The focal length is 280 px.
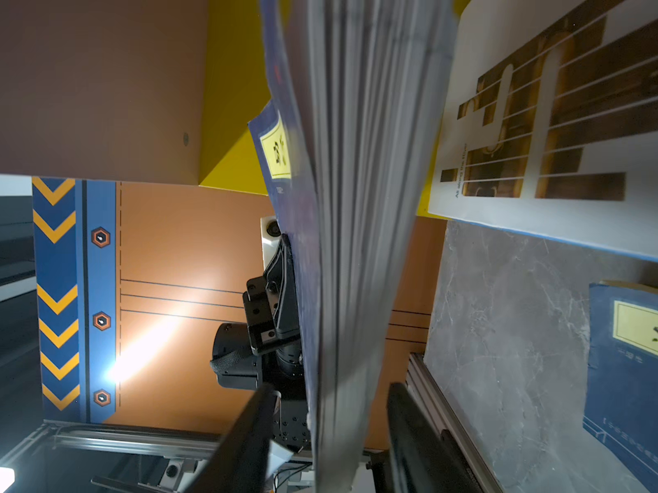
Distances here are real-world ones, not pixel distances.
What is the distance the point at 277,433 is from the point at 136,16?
0.38 m

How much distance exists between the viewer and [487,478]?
15.70 inches

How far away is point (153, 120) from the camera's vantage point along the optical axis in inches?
7.29

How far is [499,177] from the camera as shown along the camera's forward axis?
0.572 ft

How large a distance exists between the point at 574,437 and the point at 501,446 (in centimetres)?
12.2

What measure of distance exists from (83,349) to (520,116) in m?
0.96

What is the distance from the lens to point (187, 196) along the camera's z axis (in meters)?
0.64

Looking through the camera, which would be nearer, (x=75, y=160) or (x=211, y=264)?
(x=75, y=160)

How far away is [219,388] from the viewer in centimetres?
73.1

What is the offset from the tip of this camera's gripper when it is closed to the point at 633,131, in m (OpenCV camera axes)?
(0.111, -0.087, 0.003)

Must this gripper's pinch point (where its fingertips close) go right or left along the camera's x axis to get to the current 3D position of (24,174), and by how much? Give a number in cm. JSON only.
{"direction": "left", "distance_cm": 11.8}

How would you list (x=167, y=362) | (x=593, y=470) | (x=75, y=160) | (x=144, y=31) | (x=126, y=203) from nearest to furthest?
(x=75, y=160) → (x=144, y=31) → (x=593, y=470) → (x=126, y=203) → (x=167, y=362)

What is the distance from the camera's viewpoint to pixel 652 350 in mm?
207

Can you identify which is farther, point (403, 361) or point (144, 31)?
point (403, 361)

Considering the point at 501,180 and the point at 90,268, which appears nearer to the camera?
the point at 501,180

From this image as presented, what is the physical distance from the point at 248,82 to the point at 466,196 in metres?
0.21

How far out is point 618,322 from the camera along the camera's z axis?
227mm

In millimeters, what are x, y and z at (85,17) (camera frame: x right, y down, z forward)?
(-113, -99, 126)

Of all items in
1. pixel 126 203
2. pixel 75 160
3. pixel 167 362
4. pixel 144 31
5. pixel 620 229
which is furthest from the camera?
pixel 167 362

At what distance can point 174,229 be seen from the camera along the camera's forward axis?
654mm

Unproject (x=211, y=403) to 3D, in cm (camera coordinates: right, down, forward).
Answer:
(-31.0, 38.6, 73.9)

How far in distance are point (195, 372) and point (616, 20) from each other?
85.8 cm

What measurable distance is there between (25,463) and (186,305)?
48.5cm

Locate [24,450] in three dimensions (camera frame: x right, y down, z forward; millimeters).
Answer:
(-719, 452, 666)

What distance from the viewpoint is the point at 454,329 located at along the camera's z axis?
0.53 m

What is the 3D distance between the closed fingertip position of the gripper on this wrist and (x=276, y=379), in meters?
0.25

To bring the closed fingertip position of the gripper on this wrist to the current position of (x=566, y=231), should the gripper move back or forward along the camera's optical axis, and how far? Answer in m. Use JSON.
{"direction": "forward", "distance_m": 0.028}
